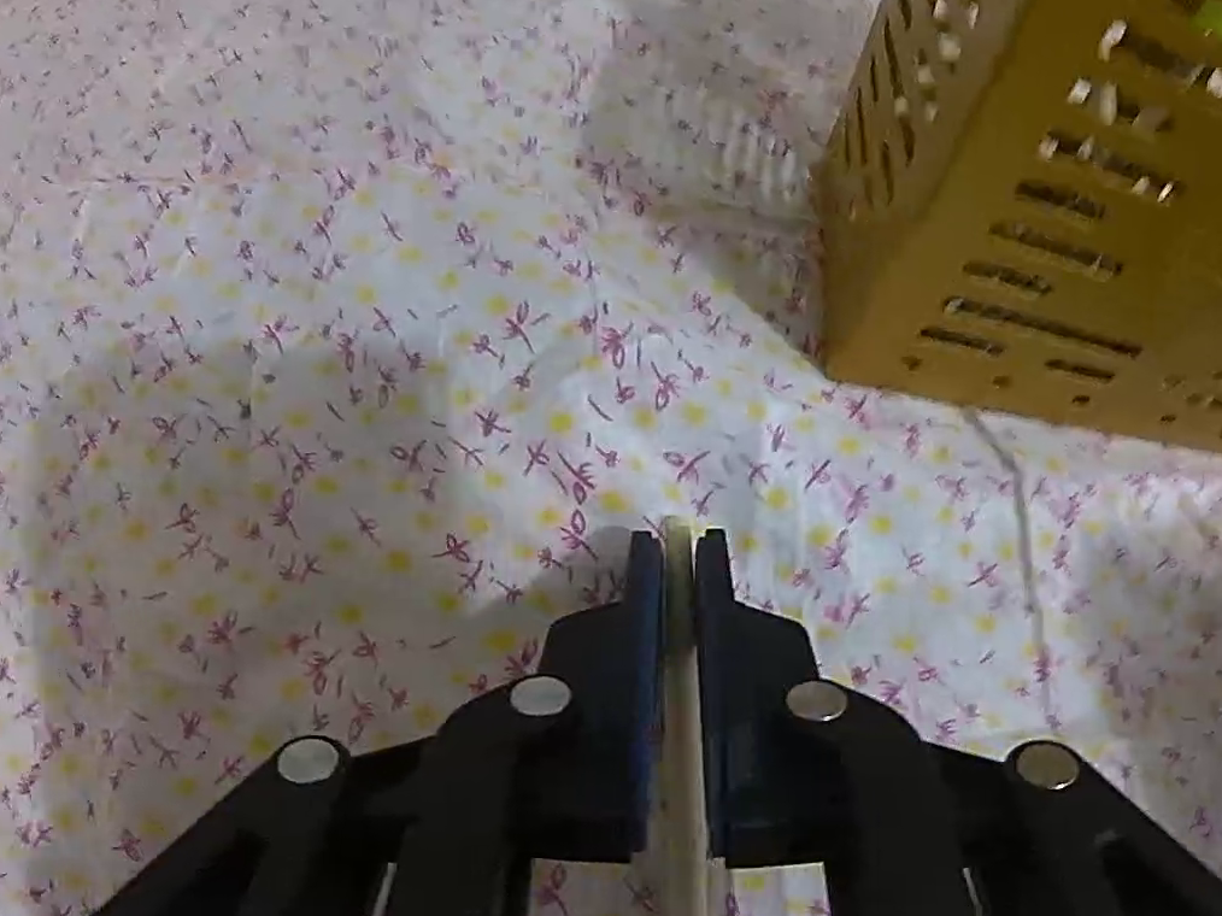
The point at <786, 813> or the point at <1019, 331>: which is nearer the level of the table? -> The point at <1019, 331>.
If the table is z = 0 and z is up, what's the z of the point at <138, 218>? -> 0.0 centimeters.
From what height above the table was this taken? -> 13.1 centimeters.
